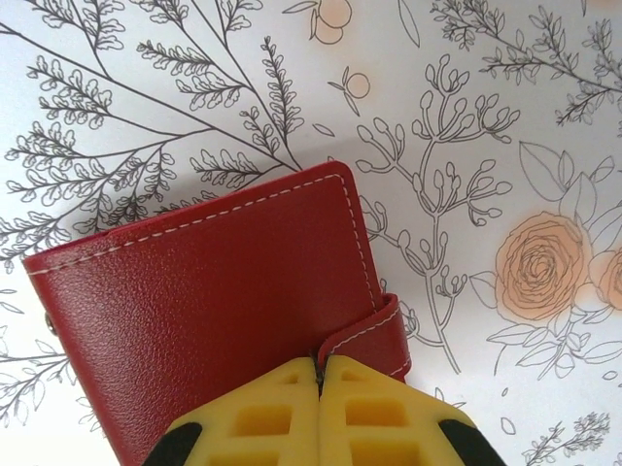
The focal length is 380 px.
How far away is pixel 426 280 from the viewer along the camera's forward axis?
12.2 centimetres

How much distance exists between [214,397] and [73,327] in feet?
0.115

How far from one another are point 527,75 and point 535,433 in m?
0.131

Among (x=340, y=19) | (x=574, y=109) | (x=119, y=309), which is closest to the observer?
(x=119, y=309)

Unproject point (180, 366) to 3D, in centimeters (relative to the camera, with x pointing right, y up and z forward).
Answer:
(-3.1, -3.1, 8.7)

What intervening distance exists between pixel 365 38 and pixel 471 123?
4.1cm

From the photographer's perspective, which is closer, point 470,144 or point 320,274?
point 320,274

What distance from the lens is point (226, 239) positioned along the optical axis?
0.085 metres

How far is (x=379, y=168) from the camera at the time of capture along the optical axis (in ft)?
0.368

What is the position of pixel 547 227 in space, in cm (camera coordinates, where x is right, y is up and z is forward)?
(8.0, 0.2, 12.9)

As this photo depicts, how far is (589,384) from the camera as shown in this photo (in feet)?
0.480

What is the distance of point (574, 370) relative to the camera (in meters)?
0.143

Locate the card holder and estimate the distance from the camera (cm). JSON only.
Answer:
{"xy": [204, 302], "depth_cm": 8.6}

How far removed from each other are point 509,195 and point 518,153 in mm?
14

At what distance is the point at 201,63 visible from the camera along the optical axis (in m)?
0.097

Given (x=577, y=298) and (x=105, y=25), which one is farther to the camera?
(x=577, y=298)

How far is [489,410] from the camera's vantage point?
0.137 m

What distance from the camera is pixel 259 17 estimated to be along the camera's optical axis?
9.8cm
